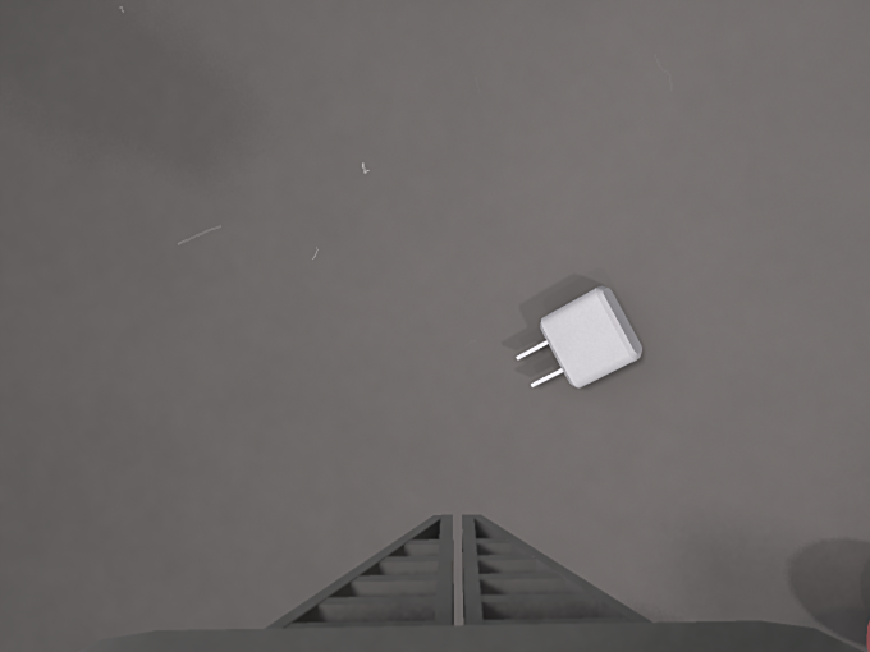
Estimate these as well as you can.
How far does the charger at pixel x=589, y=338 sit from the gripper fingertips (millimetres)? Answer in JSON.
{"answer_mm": 184}
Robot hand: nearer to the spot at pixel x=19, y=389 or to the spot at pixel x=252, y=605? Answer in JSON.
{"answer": "spot at pixel x=252, y=605"}
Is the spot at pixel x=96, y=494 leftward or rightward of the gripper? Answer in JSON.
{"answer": "left"}
